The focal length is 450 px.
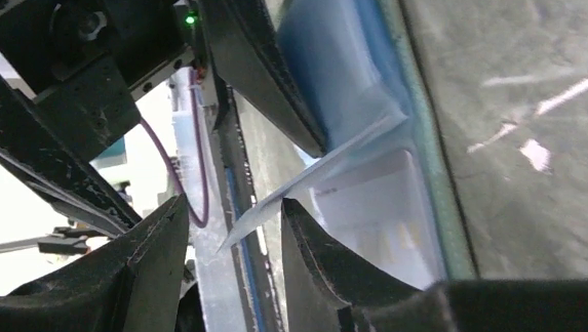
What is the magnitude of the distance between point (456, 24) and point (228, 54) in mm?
104

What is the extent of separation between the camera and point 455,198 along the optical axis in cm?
13.7

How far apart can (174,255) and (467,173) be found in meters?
0.084

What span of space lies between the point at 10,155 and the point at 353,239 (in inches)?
5.47

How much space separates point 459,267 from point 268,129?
18.2 cm

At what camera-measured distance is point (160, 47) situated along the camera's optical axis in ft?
0.694

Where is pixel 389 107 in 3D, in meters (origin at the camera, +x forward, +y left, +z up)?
(0.145, -0.030, 0.019)

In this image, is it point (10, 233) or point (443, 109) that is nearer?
point (443, 109)

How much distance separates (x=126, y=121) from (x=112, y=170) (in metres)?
2.703

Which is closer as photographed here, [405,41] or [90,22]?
[405,41]

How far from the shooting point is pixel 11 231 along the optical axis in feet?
8.489

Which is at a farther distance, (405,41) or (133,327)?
(405,41)

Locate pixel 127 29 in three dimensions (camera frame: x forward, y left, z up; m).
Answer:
(0.172, 0.067, 0.055)

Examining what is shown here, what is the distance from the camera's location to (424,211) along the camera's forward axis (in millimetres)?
149

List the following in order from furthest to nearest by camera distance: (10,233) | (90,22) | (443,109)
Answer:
(10,233) > (90,22) > (443,109)

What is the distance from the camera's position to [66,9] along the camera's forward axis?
16.1 centimetres

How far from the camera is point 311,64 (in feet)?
0.605

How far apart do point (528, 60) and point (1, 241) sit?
10.222 ft

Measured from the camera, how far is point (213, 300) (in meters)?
0.646

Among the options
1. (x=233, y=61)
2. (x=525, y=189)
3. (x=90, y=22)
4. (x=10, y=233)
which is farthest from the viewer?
(x=10, y=233)

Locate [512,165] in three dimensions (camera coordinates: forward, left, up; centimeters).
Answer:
(11.5, -5.3, 0.0)

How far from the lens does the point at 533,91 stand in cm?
10.6

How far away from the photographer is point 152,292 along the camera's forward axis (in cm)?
9.1
